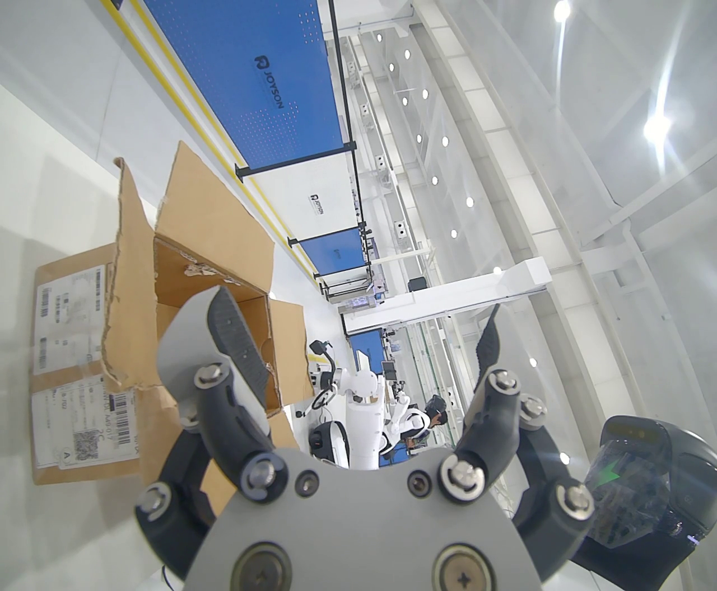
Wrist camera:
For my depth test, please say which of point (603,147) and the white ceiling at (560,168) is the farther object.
The white ceiling at (560,168).
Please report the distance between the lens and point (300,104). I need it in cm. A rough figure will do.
202 cm.
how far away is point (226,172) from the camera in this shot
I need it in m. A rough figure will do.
2.26 m.
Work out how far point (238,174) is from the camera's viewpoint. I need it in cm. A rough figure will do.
247 cm.
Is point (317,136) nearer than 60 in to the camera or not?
Nope.
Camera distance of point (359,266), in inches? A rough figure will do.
184 in.
